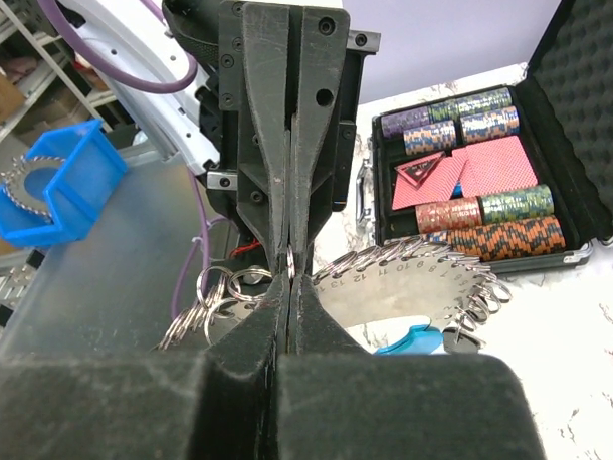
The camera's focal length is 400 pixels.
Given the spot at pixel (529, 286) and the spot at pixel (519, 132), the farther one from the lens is the spot at pixel (519, 132).
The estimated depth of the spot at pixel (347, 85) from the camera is 20.2 centimetres.
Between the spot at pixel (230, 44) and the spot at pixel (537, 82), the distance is 48.8 centimetres.
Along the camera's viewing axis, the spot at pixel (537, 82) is 51.6 centimetres out.
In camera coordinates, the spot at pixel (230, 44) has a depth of 18.4 centimetres.
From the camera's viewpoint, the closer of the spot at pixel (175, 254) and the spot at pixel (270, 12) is the spot at pixel (270, 12).
